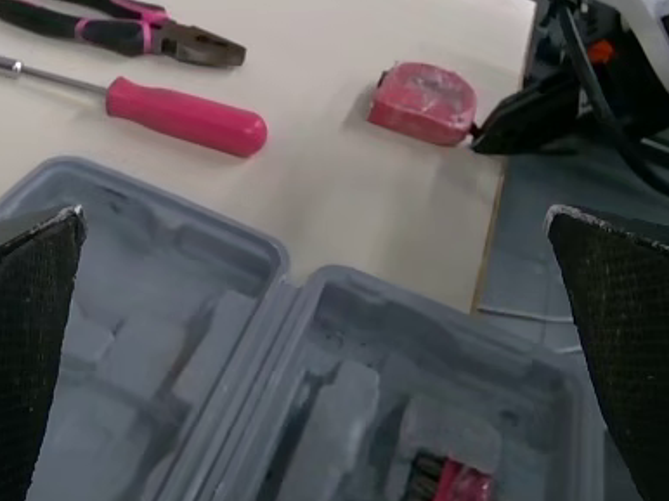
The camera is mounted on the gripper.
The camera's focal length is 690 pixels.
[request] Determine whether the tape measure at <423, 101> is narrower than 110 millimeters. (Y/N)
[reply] Y
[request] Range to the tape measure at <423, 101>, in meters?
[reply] I'd say 0.405 meters.
